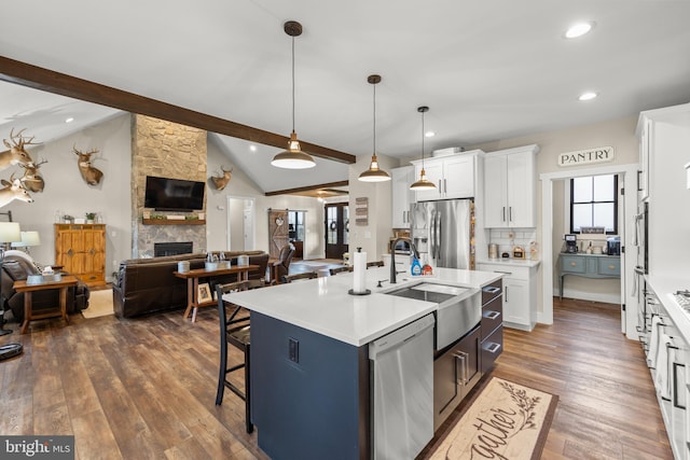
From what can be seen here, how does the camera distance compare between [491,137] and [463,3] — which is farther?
[491,137]

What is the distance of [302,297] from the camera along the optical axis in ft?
6.61

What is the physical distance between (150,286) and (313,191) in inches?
275

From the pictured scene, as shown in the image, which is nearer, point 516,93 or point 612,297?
point 516,93

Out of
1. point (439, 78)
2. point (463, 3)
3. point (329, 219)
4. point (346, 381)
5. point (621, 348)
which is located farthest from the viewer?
point (329, 219)

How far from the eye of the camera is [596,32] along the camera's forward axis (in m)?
2.14

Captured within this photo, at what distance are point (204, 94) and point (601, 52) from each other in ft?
11.1

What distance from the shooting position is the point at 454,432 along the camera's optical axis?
2.08m

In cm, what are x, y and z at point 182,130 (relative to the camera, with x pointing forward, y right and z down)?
(802, -415, -254)

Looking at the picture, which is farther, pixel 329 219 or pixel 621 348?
pixel 329 219

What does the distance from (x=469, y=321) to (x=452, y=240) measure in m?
2.37

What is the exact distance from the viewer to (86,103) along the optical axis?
5.39m

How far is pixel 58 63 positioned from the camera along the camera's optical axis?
246cm

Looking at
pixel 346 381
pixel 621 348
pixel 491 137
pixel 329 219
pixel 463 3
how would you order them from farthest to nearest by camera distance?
pixel 329 219
pixel 491 137
pixel 621 348
pixel 463 3
pixel 346 381

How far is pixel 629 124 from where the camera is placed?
12.3ft

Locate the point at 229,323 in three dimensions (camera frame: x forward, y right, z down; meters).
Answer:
(2.35, -0.87, 0.70)

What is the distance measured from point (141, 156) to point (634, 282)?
9260mm

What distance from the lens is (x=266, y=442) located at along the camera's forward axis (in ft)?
5.96

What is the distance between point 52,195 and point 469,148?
866 centimetres

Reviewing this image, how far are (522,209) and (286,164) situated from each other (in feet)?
11.5

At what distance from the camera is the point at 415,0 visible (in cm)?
184

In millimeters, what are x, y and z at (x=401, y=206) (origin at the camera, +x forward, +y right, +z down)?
(5504, 992, -416)

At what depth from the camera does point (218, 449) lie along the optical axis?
1.90 m
